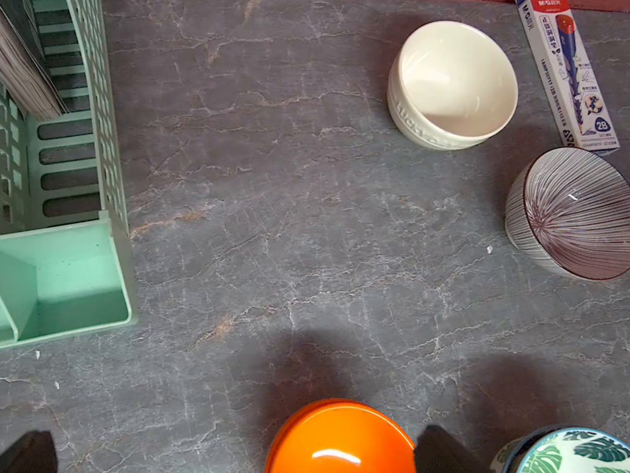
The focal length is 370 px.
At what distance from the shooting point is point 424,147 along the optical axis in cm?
42.8

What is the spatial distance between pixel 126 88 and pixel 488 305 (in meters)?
0.405

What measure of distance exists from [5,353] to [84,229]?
0.140 m

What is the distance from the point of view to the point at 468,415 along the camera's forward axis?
14.63 inches

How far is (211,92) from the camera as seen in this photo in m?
0.368

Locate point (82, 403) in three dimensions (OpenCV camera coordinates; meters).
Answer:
(-0.188, 0.128, 0.272)

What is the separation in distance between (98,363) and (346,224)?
0.832 feet

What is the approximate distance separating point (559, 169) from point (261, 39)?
0.315 meters

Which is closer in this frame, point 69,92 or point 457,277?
point 69,92

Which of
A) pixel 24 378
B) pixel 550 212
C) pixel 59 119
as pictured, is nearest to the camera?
pixel 24 378

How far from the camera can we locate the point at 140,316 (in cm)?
30.1

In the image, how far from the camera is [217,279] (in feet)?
1.080

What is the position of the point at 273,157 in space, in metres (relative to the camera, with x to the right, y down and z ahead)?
(-0.044, -0.074, 0.373)

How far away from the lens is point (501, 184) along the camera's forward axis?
0.444m

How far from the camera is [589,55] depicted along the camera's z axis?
521 millimetres

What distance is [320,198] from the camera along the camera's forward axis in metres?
0.378

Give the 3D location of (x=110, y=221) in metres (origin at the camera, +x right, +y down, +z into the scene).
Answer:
(-0.136, -0.009, 0.228)

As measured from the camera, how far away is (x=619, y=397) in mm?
422

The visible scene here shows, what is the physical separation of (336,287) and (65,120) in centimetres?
29.6

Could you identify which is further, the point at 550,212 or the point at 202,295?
the point at 550,212

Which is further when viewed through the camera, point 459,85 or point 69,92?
point 459,85

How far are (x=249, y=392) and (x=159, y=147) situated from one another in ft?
0.743

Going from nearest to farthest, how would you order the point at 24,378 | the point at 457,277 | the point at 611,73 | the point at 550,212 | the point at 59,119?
the point at 24,378 < the point at 59,119 < the point at 457,277 < the point at 550,212 < the point at 611,73
